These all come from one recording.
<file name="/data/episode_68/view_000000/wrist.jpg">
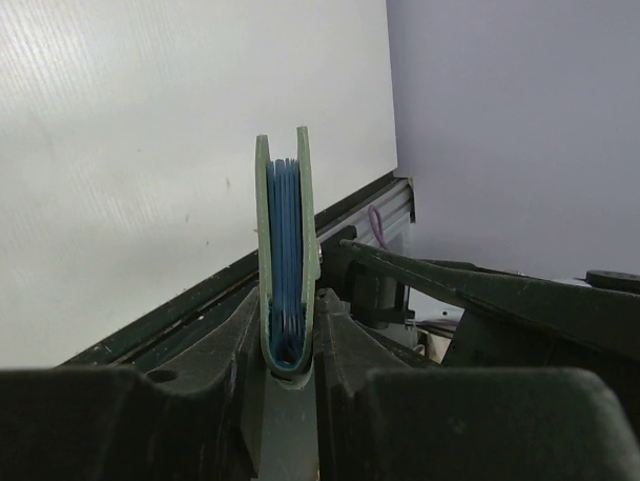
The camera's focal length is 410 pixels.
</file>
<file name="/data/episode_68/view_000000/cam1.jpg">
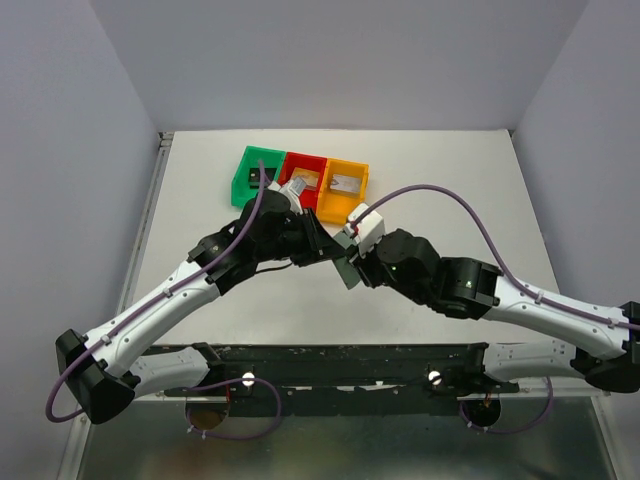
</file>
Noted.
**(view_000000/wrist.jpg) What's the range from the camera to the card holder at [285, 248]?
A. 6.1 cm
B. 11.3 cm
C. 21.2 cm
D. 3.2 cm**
B.

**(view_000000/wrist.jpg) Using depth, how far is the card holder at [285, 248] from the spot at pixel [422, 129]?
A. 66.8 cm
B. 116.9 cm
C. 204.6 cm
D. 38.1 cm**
A.

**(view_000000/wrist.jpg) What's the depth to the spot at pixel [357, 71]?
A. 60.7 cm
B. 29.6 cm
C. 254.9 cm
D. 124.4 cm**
A.

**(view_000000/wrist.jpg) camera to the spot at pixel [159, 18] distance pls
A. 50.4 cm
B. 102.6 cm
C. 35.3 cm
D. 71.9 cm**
C.

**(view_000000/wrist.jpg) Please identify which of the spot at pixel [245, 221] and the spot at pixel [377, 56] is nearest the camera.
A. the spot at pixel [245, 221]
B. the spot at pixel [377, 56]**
A.

